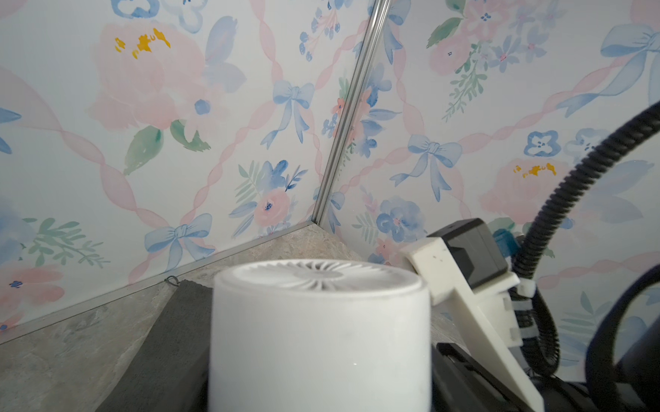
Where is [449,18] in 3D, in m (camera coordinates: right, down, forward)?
(0.297, -0.440, 0.639)

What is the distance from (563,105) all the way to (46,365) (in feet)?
3.284

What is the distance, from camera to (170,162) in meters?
0.458

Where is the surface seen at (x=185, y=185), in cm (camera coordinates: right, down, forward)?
(-29.8, -3.9, 50.2)

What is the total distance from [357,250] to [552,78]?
659 mm

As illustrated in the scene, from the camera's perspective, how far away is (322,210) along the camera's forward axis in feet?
3.118

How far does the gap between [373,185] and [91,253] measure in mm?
712

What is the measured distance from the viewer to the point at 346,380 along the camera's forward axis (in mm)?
58

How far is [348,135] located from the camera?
85.5cm

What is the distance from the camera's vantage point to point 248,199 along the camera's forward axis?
65.9 cm

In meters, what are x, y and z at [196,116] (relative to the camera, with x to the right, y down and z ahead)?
(-0.253, -0.159, 0.460)

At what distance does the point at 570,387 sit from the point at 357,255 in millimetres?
675

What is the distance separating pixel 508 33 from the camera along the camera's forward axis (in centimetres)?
58.0

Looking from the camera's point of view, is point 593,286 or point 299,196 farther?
point 299,196

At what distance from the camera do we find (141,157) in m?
0.415

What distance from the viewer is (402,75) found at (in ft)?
2.377

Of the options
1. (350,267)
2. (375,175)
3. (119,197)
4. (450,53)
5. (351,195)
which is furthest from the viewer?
(351,195)

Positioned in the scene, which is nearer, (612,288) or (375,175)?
(612,288)

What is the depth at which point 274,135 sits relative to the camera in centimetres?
63.6

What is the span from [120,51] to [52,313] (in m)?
0.405

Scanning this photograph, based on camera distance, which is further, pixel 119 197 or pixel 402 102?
pixel 402 102

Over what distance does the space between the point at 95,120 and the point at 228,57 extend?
237 mm

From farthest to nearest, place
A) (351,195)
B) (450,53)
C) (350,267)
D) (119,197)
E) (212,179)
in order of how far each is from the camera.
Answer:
(351,195), (450,53), (212,179), (119,197), (350,267)
